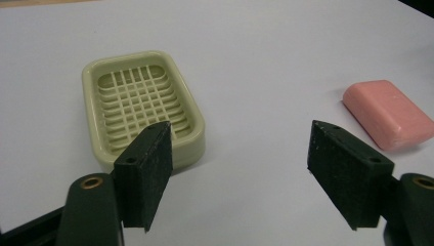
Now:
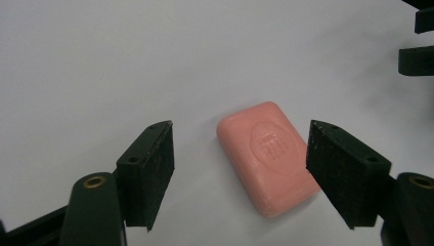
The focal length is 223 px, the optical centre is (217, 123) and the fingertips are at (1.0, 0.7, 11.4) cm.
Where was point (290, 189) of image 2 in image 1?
[412, 126]
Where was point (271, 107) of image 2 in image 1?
[387, 83]
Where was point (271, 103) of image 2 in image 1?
[386, 80]
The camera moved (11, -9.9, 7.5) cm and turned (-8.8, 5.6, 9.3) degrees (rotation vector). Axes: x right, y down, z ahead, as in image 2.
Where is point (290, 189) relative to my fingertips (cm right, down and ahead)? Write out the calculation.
Match in image 1: (412, 126)
Lens distortion: small
Without the rotation = (412, 126) rotated by (8.8, -5.6, -9.3) degrees = (375, 64)
Parallax in y = 64 - 189 = -125 px
Pixels from centre = 64 - 123 = -59 px
Depth = (focal length * move down - pixels from centre * move ahead) / parallax = (223 * (-9.9) - (-59) * 7.5) / (-125) = (-2207.7 - (-442.5)) / (-125) = -1765.2 / (-125) = 14.1 cm
Right of the camera = (x - centre x) * depth / focal length = (290 - 217) * 14.1 / 223 = 4.6 cm
Down from the camera = (y - centre y) * depth / focal length = (189 - 123) * 14.1 / 223 = 4.2 cm
Offset = (right, down, depth) - fingertips = (4.6, 4.2, 14.1) - (1.0, 0.7, 11.4) = (3.6, 3.5, 2.7) cm
Between the fingers? no
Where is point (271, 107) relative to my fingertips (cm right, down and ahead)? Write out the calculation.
Match in image 1: (387, 83)
Lens distortion: small
Without the rotation = (387, 83) rotated by (8.8, -5.6, -9.3) degrees = (351, 25)
Parallax in y = 25 - 107 = -82 px
Pixels from centre = 25 - 123 = -98 px
Depth = (focal length * move down - pixels from centre * move ahead) / parallax = (223 * (-9.9) - (-98) * 7.5) / (-82) = (-2207.7 - (-735)) / (-82) = -1472.7 / (-82) = 18.0 cm
Right of the camera = (x - centre x) * depth / focal length = (271 - 217) * 18.0 / 223 = 4.4 cm
Down from the camera = (y - centre y) * depth / focal length = (107 - 123) * 18.0 / 223 = -1.3 cm
Offset = (right, down, depth) - fingertips = (4.4, -1.3, 18.0) - (1.0, 0.7, 11.4) = (3.4, -2.0, 6.6) cm
Between the fingers? no
